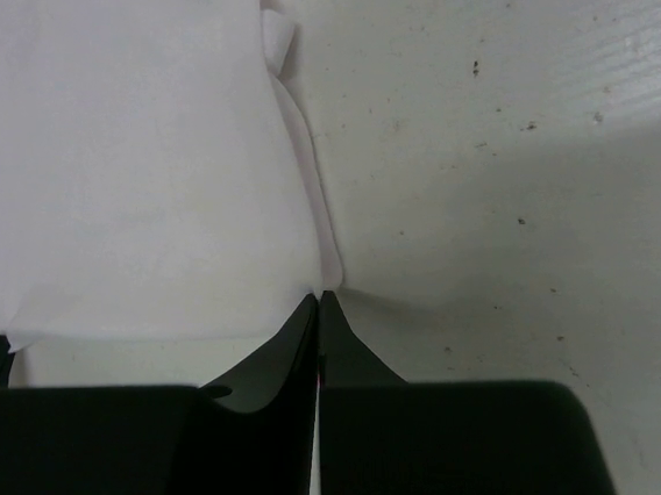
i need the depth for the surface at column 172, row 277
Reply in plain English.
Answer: Looking through the camera, the surface at column 172, row 277 is about 214 mm away.
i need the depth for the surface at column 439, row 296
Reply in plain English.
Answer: Looking through the camera, the surface at column 439, row 296 is about 131 mm away.
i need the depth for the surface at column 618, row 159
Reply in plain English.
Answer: Looking through the camera, the surface at column 618, row 159 is about 98 mm away.
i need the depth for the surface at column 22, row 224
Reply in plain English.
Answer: Looking through the camera, the surface at column 22, row 224 is about 316 mm away.
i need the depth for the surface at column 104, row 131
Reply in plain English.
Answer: Looking through the camera, the surface at column 104, row 131 is about 226 mm away.
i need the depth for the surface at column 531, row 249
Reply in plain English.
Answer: Looking through the camera, the surface at column 531, row 249 is about 113 mm away.
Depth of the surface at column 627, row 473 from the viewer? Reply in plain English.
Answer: The z-distance from the camera to the surface at column 627, row 473 is 108 mm.
